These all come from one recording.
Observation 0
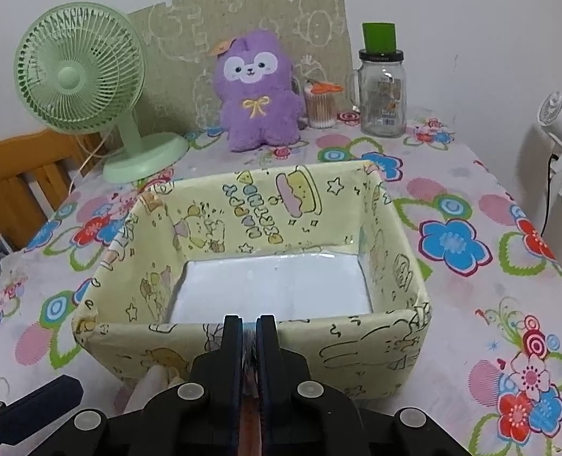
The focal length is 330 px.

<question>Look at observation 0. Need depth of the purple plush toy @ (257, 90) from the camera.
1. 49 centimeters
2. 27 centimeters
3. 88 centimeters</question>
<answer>1</answer>
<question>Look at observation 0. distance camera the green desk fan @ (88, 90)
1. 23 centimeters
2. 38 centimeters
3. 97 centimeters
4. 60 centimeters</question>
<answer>2</answer>
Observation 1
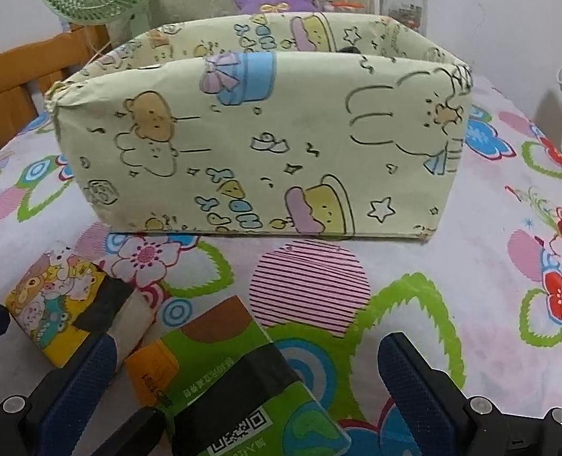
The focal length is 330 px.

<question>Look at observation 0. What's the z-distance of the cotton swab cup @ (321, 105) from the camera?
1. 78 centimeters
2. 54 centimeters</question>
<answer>2</answer>
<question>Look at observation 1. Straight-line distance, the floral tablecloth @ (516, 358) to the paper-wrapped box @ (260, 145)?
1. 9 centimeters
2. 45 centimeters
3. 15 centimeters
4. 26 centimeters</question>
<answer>3</answer>
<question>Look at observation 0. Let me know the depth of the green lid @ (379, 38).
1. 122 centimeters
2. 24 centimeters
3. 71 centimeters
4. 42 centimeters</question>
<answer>4</answer>
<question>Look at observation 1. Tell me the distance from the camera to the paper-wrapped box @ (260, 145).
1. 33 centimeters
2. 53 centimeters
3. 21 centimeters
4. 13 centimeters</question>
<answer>4</answer>
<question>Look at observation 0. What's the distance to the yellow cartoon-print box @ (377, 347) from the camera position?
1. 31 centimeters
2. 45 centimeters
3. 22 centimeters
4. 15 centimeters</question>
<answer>4</answer>
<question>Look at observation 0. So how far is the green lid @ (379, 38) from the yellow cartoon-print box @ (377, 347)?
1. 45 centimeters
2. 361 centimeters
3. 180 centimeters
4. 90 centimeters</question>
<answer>1</answer>
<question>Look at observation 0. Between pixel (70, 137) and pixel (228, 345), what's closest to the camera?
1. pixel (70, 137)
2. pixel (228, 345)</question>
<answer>2</answer>
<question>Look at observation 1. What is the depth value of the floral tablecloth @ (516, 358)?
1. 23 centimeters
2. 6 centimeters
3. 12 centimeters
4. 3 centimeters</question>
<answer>3</answer>
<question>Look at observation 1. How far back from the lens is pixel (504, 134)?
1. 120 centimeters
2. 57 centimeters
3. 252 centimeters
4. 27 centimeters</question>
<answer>4</answer>
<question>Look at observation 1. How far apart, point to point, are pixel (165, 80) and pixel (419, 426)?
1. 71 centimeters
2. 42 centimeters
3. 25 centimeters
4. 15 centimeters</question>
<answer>4</answer>
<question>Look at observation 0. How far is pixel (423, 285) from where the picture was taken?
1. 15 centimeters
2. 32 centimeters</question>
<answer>1</answer>
